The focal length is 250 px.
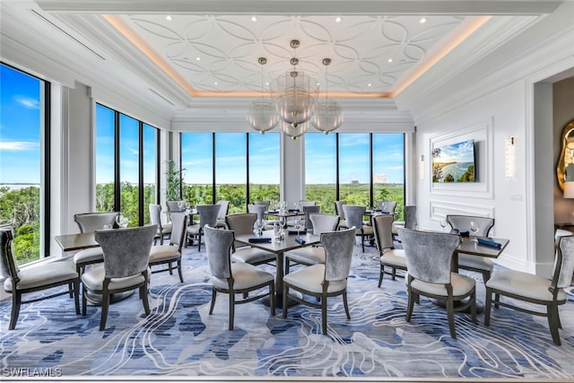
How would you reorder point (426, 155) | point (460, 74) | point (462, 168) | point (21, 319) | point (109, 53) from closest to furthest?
1. point (21, 319)
2. point (109, 53)
3. point (460, 74)
4. point (462, 168)
5. point (426, 155)

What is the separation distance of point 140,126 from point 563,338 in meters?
8.40

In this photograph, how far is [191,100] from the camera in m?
6.54

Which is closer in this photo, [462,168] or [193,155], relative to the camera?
[462,168]

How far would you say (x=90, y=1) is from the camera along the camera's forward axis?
274 cm

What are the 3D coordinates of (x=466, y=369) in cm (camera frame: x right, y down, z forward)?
(144, 143, 201)

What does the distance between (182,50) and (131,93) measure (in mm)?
2213

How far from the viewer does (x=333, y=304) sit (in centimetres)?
308

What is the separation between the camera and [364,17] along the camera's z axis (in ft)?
11.4

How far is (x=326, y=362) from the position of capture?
2.10 m

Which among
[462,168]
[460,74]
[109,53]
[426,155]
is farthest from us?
[426,155]

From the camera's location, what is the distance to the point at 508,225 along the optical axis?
14.6 ft

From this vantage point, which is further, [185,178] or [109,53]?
[185,178]

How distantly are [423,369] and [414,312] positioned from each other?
0.94 m

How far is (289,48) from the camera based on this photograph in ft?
14.0

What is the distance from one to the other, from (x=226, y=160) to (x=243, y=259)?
17.2ft

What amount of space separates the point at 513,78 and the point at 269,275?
17.0 ft

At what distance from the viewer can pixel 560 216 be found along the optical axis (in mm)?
4309

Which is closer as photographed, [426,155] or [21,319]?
[21,319]

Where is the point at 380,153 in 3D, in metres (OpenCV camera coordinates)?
(3.03, -1.22, 8.09)

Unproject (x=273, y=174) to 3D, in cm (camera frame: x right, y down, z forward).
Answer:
(-42, -55, 804)

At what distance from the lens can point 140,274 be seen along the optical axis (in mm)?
2738

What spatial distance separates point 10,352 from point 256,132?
680 cm
